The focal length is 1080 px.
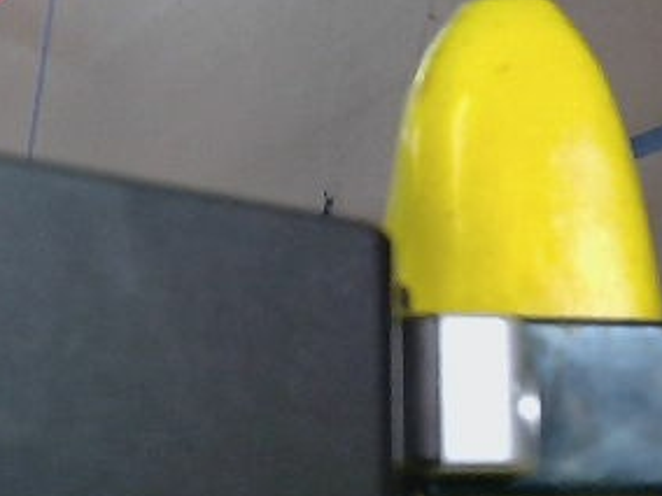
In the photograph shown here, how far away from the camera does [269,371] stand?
80 mm

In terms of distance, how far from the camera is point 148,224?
0.257ft

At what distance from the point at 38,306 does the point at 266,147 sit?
558mm

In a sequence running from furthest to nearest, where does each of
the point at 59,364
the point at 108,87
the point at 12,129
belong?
1. the point at 12,129
2. the point at 108,87
3. the point at 59,364

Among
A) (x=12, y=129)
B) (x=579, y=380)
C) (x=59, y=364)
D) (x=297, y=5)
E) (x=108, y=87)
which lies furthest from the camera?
(x=12, y=129)

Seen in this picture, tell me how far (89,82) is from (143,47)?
0.267 feet

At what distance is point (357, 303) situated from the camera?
85 millimetres

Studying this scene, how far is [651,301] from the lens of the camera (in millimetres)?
120

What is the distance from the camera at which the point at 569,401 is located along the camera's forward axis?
10.2cm

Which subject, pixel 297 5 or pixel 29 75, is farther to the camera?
pixel 29 75

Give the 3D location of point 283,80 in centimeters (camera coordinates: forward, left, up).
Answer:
(63.3, 2.6, 9.5)

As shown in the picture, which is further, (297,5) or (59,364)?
(297,5)

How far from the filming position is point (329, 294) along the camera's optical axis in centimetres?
8.4

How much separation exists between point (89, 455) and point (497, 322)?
0.136ft

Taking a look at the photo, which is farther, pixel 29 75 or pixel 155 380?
pixel 29 75

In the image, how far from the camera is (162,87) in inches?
29.70

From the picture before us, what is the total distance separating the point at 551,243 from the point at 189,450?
0.187 feet

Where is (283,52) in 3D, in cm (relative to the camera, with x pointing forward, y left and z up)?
(64.0, 2.7, 11.2)

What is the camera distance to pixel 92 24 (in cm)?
88.5

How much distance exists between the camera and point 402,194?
132mm

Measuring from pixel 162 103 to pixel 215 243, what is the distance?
0.682 m

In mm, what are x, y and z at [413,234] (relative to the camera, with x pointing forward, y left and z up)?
(127, -10, 2)
